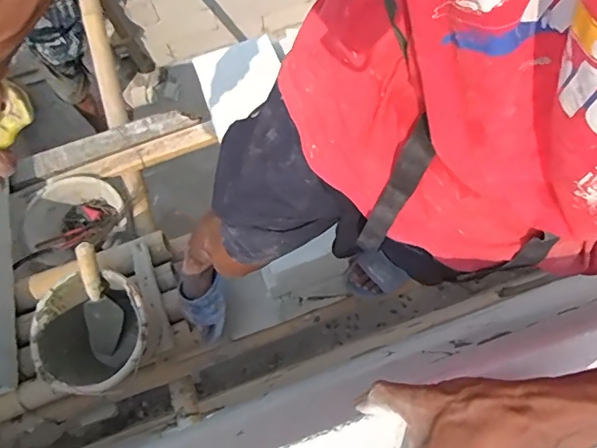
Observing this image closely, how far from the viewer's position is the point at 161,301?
1.195 metres

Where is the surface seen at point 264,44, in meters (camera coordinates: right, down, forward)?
(-0.081, -0.434, 1.251)

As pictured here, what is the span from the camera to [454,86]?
0.298 meters

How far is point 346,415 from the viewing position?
66.0cm

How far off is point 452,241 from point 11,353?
1055 millimetres

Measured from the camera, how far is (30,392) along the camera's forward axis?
113.5 cm

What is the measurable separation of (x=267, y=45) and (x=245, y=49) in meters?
0.056

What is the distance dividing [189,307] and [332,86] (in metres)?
0.761

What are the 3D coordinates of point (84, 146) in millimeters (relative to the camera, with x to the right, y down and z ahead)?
(-563, -203, 1378)

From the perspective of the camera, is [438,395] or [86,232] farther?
[86,232]

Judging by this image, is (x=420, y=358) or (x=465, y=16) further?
(x=420, y=358)

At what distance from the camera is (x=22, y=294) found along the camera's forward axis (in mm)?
1228

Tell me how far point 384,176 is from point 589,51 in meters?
0.265

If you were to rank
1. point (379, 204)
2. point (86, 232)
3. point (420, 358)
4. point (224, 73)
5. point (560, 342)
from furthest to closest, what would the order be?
point (86, 232) > point (224, 73) > point (420, 358) > point (379, 204) > point (560, 342)

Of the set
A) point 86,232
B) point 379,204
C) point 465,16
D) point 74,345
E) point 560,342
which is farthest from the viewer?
point 86,232

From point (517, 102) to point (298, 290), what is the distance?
98.7 cm

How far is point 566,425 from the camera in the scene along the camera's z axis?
0.316 meters

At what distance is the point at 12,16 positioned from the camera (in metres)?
0.344

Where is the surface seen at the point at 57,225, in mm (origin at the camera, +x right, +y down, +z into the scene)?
(-665, 3, 1445)

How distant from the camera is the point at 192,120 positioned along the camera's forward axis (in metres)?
1.416

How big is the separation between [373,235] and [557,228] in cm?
21.8

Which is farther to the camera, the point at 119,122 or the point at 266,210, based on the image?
the point at 119,122

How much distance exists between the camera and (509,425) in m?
0.330
